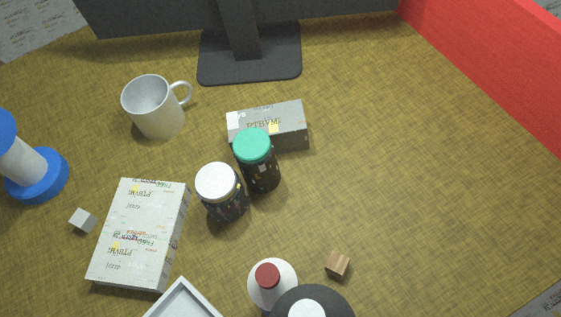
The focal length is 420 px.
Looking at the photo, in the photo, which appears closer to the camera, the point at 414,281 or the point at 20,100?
the point at 414,281

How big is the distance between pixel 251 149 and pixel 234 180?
0.055 m

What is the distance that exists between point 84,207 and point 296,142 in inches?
15.79

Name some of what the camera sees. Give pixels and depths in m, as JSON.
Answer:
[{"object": "cube", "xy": [337, 265], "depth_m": 0.638}, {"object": "bottle", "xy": [311, 316], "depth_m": 0.340}]

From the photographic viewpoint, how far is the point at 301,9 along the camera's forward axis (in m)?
0.791

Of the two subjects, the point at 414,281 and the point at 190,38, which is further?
the point at 190,38

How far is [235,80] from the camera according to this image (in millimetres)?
853

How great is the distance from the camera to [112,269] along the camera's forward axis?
66.9 cm

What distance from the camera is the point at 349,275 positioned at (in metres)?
0.656

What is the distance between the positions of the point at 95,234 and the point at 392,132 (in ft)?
1.821

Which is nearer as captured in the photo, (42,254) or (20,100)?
(42,254)

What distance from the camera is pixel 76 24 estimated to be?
7.724 ft

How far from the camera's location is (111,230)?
70.1 cm

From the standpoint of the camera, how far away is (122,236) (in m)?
0.694

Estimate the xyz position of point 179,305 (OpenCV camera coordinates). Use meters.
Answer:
(-0.156, 0.228, 0.662)

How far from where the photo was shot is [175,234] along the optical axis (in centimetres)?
70.2

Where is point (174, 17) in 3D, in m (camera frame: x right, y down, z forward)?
(-0.204, -0.271, 0.804)

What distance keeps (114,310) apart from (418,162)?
1.814 ft
